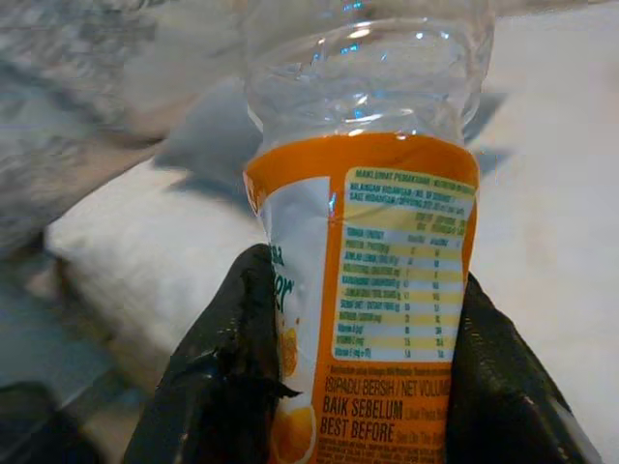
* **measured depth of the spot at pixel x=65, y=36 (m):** 0.703
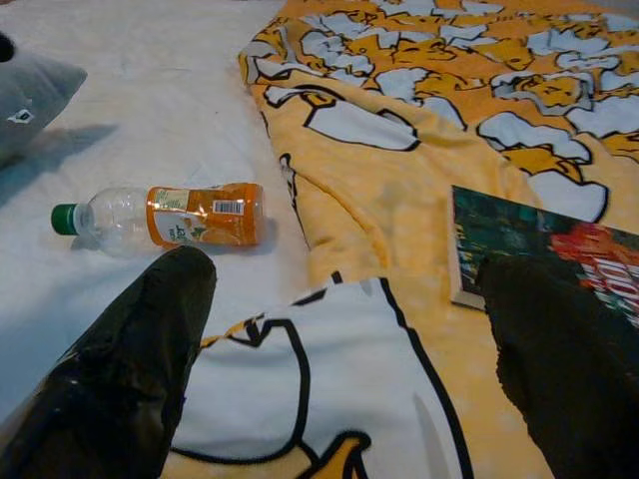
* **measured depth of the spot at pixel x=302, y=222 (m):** 0.350
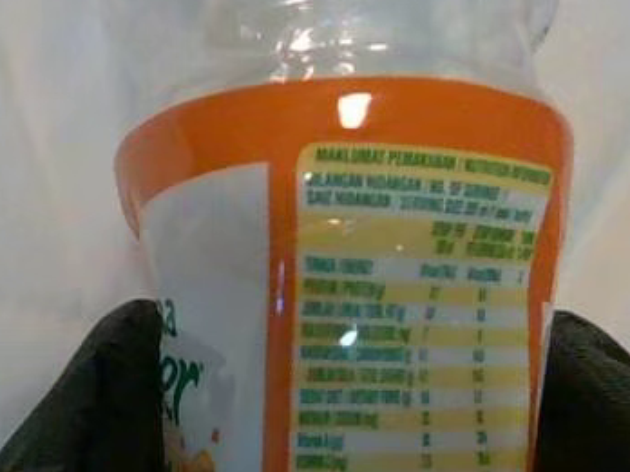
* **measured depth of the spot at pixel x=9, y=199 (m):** 0.109
